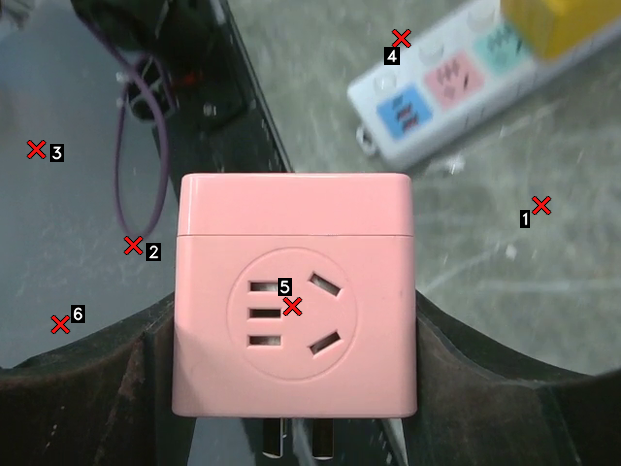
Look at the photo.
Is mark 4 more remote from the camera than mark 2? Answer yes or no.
no
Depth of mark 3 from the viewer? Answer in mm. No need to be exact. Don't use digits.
five hundred fifty-eight millimetres
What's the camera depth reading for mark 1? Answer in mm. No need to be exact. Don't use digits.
three hundred millimetres
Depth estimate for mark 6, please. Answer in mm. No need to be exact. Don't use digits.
four hundred eighty-four millimetres
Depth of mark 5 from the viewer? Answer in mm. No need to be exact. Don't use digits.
ninety-six millimetres
